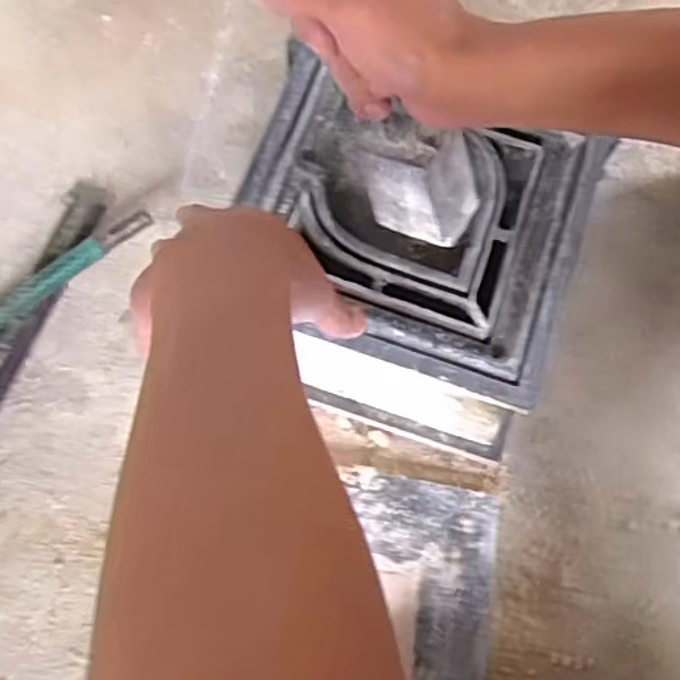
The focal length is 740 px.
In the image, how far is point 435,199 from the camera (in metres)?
0.448

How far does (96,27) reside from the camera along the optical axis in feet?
2.326

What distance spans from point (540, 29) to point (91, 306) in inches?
16.63

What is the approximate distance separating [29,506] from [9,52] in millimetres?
409

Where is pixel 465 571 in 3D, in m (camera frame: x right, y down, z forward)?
(0.095, 0.175, 0.551)

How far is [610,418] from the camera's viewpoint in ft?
1.956

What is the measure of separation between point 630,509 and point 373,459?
0.681 feet

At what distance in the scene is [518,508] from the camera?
22.76 inches

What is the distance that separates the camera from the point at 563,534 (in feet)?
1.872

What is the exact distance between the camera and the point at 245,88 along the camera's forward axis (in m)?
0.680

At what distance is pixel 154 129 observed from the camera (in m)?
0.667

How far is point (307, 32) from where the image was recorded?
363 millimetres

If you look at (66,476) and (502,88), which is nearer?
(502,88)

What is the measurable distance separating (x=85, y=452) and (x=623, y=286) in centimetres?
46.8

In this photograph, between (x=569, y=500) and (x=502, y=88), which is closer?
(x=502, y=88)

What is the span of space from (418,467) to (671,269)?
0.283m

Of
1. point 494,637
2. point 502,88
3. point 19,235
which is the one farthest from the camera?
point 19,235

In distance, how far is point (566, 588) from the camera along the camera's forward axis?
0.557 m

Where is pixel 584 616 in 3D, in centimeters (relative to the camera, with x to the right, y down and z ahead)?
(18.7, 21.1, 55.1)

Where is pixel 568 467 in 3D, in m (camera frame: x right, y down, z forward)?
(0.185, 0.103, 0.587)

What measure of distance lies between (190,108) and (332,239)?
269 millimetres

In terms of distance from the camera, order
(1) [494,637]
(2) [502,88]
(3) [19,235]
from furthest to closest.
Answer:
(3) [19,235]
(1) [494,637]
(2) [502,88]

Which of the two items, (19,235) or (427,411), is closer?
(427,411)
